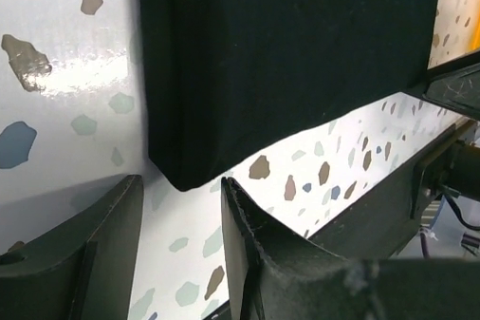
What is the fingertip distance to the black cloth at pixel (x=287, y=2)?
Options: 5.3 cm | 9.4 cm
9.4 cm
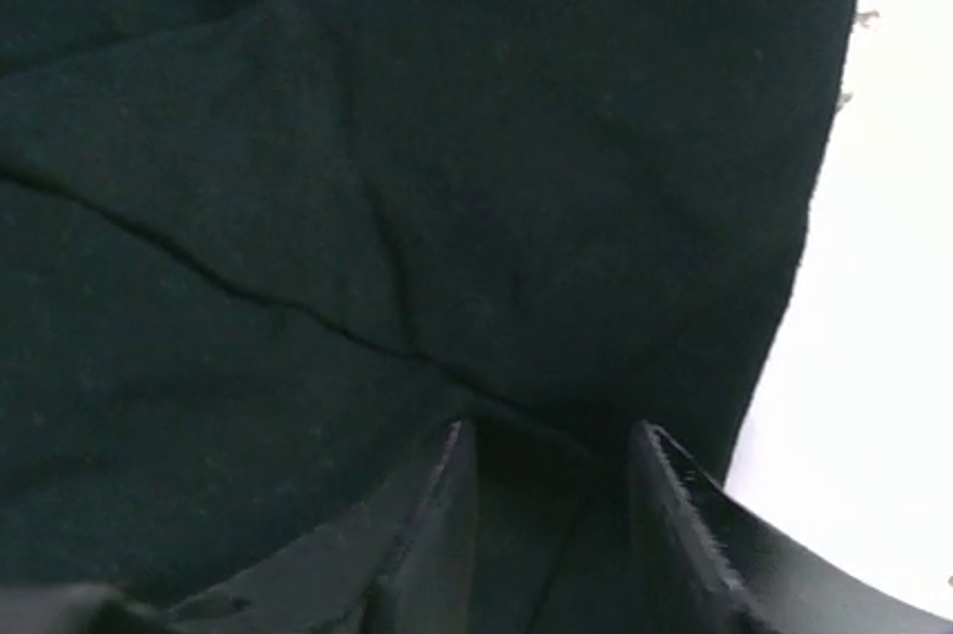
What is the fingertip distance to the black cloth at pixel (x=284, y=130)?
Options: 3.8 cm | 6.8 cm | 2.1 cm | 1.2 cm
6.8 cm
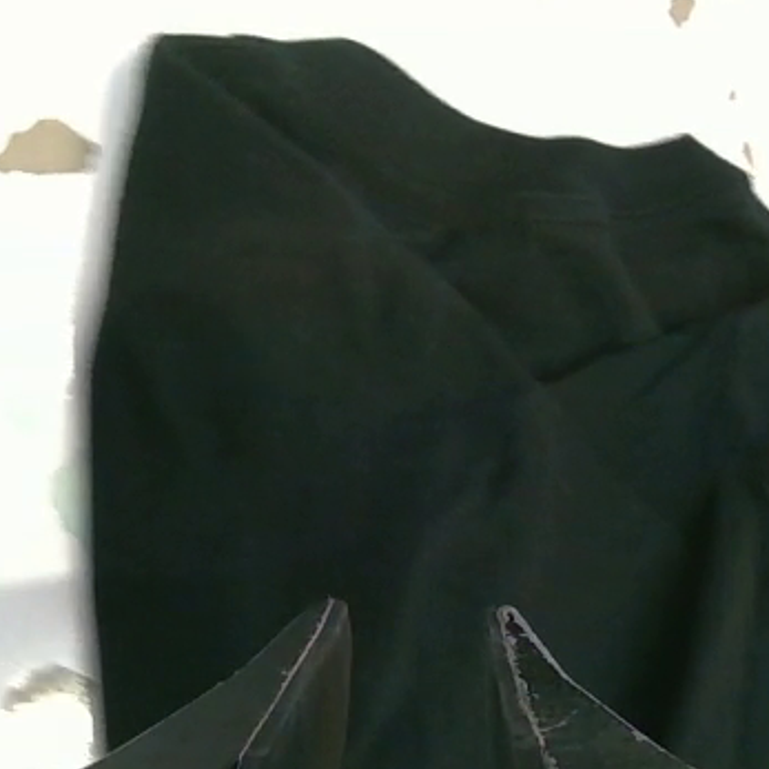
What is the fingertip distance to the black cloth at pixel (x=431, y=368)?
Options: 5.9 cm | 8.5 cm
8.5 cm
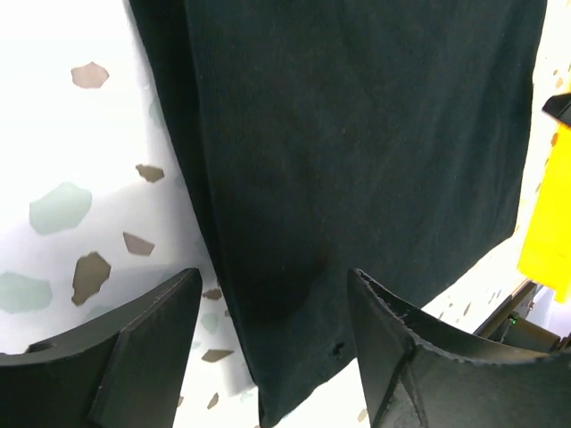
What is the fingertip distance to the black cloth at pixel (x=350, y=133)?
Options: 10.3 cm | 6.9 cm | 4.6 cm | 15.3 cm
6.9 cm
